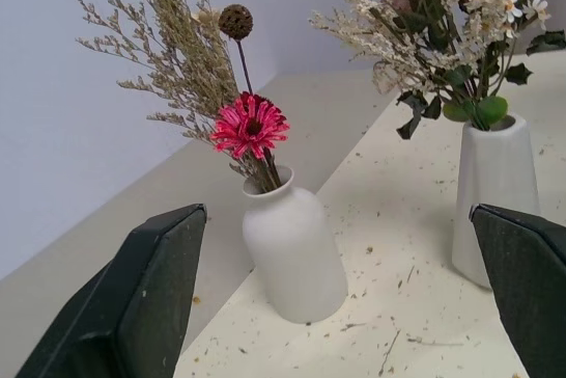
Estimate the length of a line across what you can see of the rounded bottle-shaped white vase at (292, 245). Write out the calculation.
Actual size ≈ 7.2 cm
Endpoints: (254, 261), (331, 230)
Size in pixels = √((331 - 254)² + (261 - 230)²) = 83 px
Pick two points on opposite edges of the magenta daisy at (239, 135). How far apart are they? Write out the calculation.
Actual size ≈ 5.3 cm
Endpoints: (220, 151), (275, 106)
Size in pixels = √((275 - 220)² + (151 - 106)²) = 71 px
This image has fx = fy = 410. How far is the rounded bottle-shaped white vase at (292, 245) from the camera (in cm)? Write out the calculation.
Depth = focal length · actual size / size in pixels = 410 · 7.2 / 83 = 35.6 cm
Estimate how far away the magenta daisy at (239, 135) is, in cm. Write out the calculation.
Depth = focal length · actual size / size in pixels = 410 · 5.3 / 71 = 30.6 cm
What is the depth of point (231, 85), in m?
0.31
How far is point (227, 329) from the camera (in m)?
0.40
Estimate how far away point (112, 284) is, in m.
0.07
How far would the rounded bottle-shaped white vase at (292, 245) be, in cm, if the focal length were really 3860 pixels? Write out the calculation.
Depth = focal length · actual size / size in pixels = 3860 · 7.2 / 83 = 334.8 cm
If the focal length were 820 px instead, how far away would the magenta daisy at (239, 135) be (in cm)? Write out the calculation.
Depth = focal length · actual size / size in pixels = 820 · 5.3 / 71 = 61.2 cm
